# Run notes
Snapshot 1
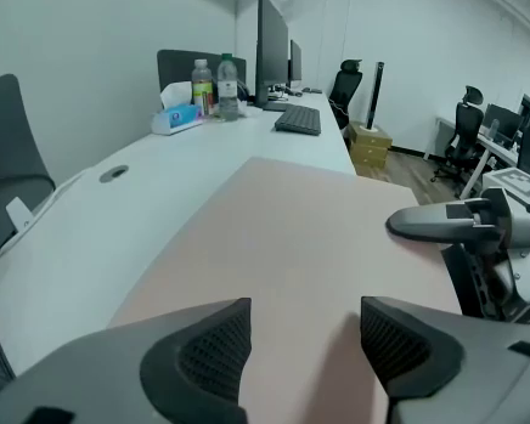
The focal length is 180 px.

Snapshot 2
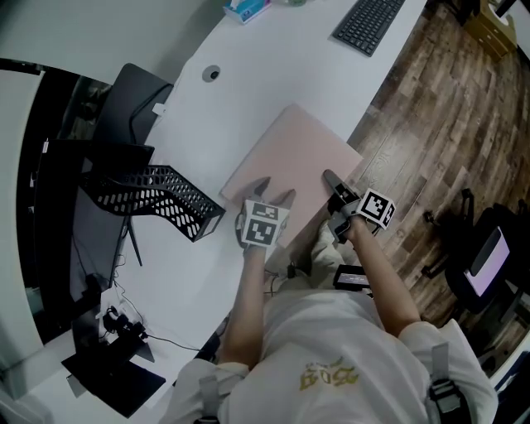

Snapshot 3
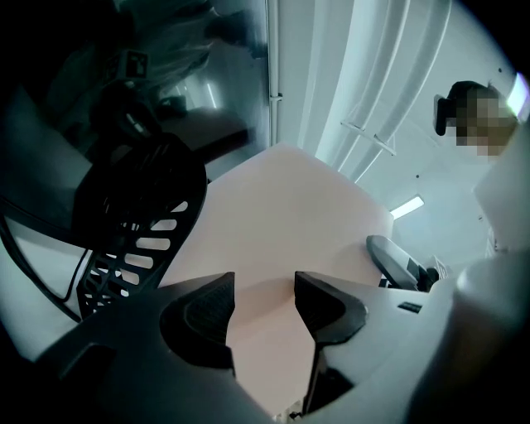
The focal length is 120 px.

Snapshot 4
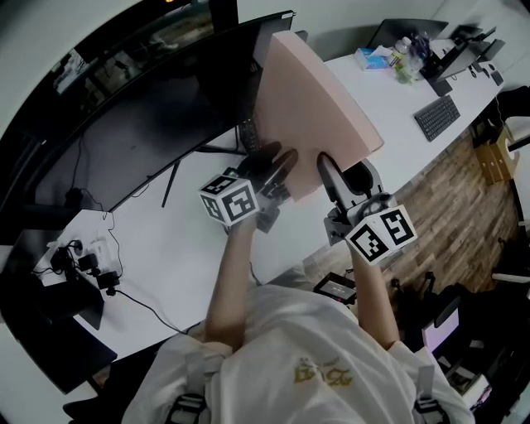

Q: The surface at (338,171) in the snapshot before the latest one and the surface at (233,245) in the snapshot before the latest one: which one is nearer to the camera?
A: surface at (233,245) in the snapshot before the latest one
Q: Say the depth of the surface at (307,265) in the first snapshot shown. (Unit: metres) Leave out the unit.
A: 0.13
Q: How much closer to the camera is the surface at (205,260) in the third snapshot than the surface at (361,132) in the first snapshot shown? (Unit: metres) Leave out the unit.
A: 1.74
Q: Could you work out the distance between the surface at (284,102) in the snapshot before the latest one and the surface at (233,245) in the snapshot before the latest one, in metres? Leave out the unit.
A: 0.94
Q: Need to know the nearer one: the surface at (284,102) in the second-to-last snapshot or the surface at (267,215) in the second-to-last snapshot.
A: surface at (267,215) in the second-to-last snapshot
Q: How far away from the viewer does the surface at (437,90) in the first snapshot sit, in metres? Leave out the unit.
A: 1.50
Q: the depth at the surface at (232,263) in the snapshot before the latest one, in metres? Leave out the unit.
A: 0.11
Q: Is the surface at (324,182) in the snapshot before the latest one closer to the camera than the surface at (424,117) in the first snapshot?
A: yes
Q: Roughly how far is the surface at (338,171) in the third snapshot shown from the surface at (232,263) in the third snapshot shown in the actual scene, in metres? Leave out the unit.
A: 1.25
